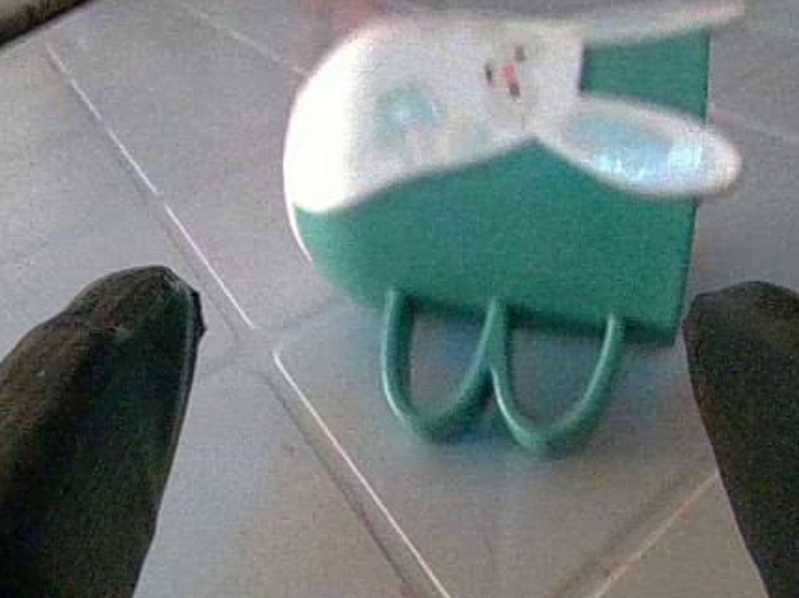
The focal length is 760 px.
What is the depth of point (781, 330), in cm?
8.2
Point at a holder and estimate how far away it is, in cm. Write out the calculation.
Location: (505, 205)
Endpoints: (507, 21), (527, 447)
Apparent size = sqrt((527 - 507)^2 + (447 - 21)^2) = 426 px
Physical size: about 9.6 cm
Depth = focal length * physical size / apparent size = 760 * 9.6 / 426 = 17.1 cm
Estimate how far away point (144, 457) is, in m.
0.08
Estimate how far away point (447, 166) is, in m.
0.17
